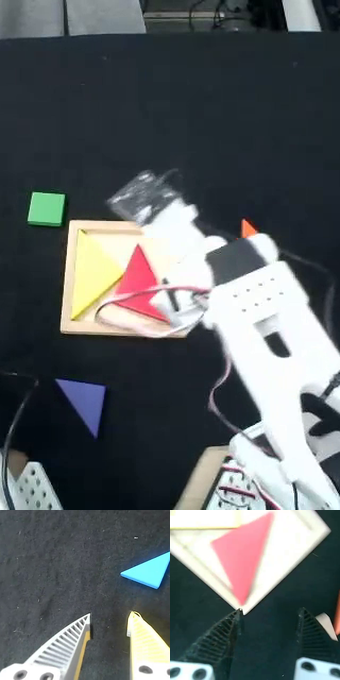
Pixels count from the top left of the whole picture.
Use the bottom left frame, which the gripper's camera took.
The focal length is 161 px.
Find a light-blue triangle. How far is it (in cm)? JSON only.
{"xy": [148, 571], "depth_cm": 13.6}
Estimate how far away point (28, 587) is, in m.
0.167
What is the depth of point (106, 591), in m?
0.147
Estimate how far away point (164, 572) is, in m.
0.133
